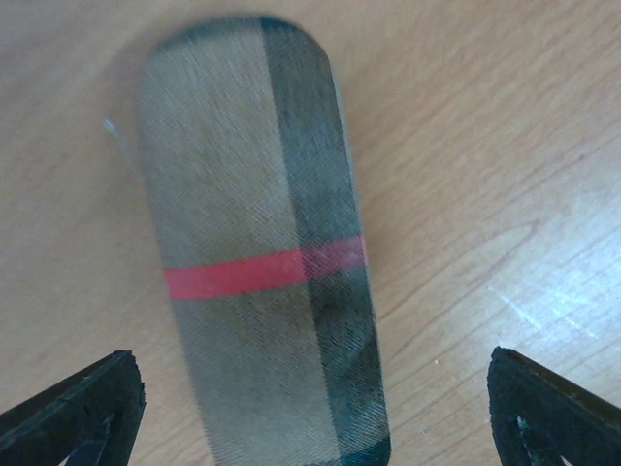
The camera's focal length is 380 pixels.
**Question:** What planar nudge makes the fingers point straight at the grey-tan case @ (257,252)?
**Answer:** Left 1.8 cm; up 1.4 cm

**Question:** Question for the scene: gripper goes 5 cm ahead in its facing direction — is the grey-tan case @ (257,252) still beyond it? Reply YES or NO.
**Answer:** NO

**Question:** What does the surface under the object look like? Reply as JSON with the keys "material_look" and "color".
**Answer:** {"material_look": "wood grain", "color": "light brown"}

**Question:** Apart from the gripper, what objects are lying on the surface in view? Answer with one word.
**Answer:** Case

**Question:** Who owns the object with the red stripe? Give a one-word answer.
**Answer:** Unknown

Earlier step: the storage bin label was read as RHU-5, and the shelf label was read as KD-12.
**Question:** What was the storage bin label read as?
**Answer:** It was RHU-5.

